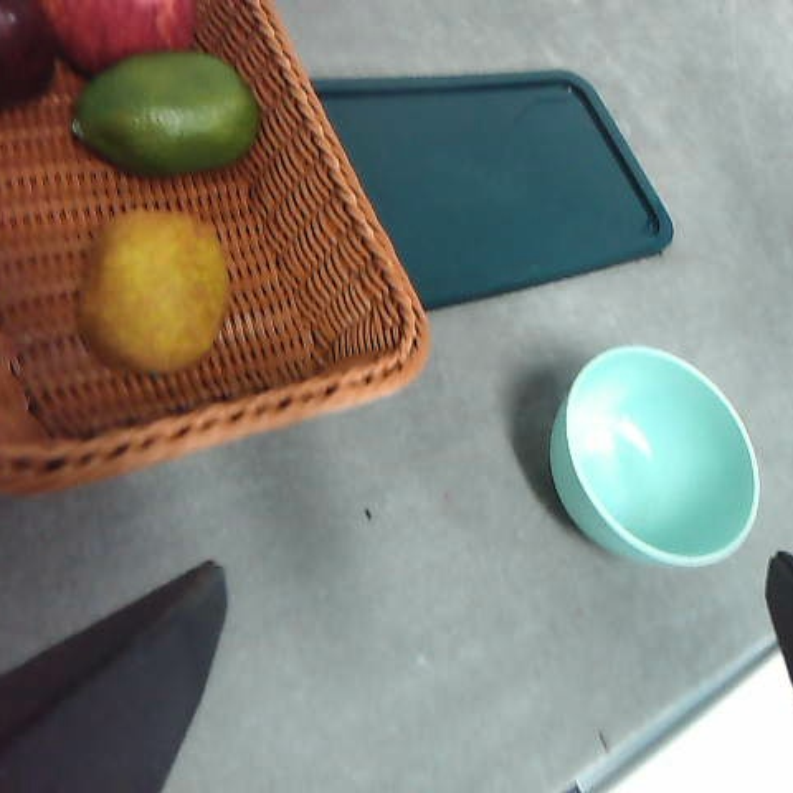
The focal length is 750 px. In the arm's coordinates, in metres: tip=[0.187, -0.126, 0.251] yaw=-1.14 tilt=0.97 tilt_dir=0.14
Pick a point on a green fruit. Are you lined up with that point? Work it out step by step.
Green fruit: pixel (162, 114)
Going straight down, the gripper lands at: (282, 751)
Gap right in the image ≈ -0.103 m
Gap up in the image ≈ 0.252 m
Image right, in the arm's axes = (cos(yaw), sin(yaw)) = (cos(-1.14), sin(-1.14)) = (0.418, -0.909)
Image up, in the arm's axes = (-sin(yaw), cos(yaw)) = (0.909, 0.418)
Move = gap right × image right + gap up × image up = -0.103 × (0.418, -0.909) + 0.252 × (0.909, 0.418) = (0.186, 0.199) m
New position = tip + move = (0.187, -0.126) + (0.186, 0.199) = (0.373, 0.073) m
Distance to move = √(0.186² + 0.199²) = 0.272 m
Lined up (within 0.02 m)? 0.272 ≥ 0.02, so no
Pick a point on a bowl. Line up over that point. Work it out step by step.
Bowl: pixel (655, 470)
Going straight down, the gripper lands at: (282, 751)
Gap right in the image ≈ 0.191 m
Gap up in the image ≈ 0.158 m
Image right, in the arm's axes = (cos(yaw), sin(yaw)) = (cos(-1.14), sin(-1.14)) = (0.418, -0.909)
Image up, in the arm's axes = (-sin(yaw), cos(yaw)) = (0.909, 0.418)
Move = gap right × image right + gap up × image up = 0.191 × (0.418, -0.909) + 0.158 × (0.909, 0.418) = (0.223, -0.108) m
New position = tip + move = (0.187, -0.126) + (0.223, -0.108) = (0.410, -0.234) m
Distance to move = √(0.223² + (-0.108)²) = 0.248 m
Already lined up (within 0.02 m)? 0.248 ≥ 0.02, so no
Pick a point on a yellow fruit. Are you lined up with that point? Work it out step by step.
Yellow fruit: pixel (154, 293)
Going straight down, the gripper lands at: (282, 751)
Gap right in the image ≈ -0.086 m
Gap up in the image ≈ 0.160 m
Image right, in the arm's axes = (cos(yaw), sin(yaw)) = (cos(-1.14), sin(-1.14)) = (0.418, -0.909)
Image up, in the arm's axes = (-sin(yaw), cos(yaw)) = (0.909, 0.418)
Move = gap right × image right + gap up × image up = -0.086 × (0.418, -0.909) + 0.160 × (0.909, 0.418) = (0.109, 0.145) m
New position = tip + move = (0.187, -0.126) + (0.109, 0.145) = (0.296, 0.019) m
Distance to move = √(0.109² + 0.145²) = 0.181 m
Lined up (within 0.02 m)? 0.181 ≥ 0.02, so no
